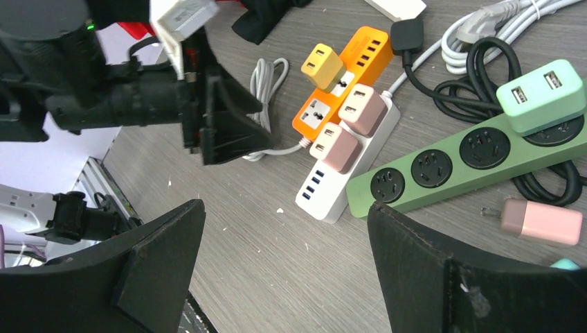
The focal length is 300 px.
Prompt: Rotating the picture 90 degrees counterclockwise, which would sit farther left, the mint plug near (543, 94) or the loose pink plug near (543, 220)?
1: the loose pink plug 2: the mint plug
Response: 2: the mint plug

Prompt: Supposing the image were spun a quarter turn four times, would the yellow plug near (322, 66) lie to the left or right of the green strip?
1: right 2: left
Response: 2: left

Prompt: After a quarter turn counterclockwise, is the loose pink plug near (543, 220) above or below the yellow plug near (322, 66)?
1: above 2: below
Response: 1: above

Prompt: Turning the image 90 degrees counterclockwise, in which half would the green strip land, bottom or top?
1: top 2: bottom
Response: 1: top

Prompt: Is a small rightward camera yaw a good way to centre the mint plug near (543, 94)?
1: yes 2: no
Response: 1: yes

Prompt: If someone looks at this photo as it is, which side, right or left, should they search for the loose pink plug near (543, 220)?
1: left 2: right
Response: 2: right

